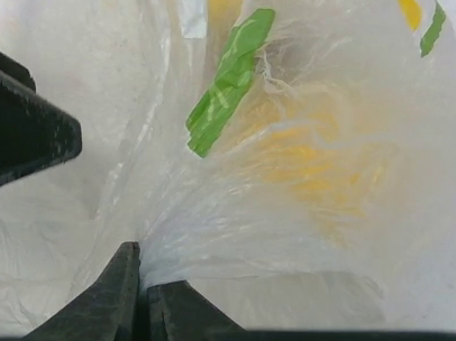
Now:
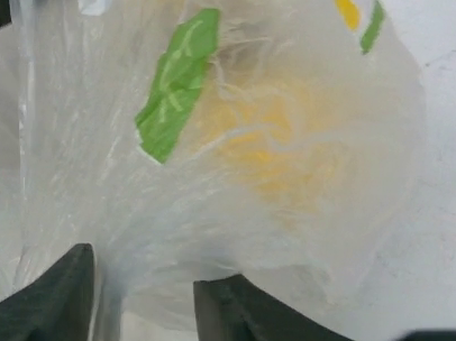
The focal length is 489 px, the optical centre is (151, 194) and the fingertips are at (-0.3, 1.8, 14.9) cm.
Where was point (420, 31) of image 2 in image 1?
out of view
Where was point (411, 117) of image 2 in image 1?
out of view
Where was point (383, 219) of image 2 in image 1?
[441, 226]
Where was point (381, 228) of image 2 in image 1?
[438, 236]
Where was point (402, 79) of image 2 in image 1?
out of view
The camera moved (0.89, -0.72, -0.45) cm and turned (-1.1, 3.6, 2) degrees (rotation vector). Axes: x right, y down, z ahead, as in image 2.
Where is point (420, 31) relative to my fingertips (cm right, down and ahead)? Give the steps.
In image 1: out of view, so can't triangulate
Depth ≈ 30.1 cm
Right of the camera ≈ 16.8 cm
Down from the camera ≈ -10.1 cm
Offset = (right, down, depth) - fingertips = (16.8, -10.1, 30.1) - (-0.3, 1.8, 14.9) = (17.1, -11.9, 15.2) cm
If I closed now, would that point be between the fingertips? no
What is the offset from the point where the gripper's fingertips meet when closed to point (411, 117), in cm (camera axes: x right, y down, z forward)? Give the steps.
In image 1: out of view, so can't triangulate
Depth ≈ 28.7 cm
Right of the camera ≈ 15.4 cm
Down from the camera ≈ -4.6 cm
Offset = (right, down, depth) - fingertips = (15.4, -4.6, 28.7) - (-0.3, 1.8, 14.9) = (15.7, -6.4, 13.8) cm
If I closed now, would that point be between the fingertips? no
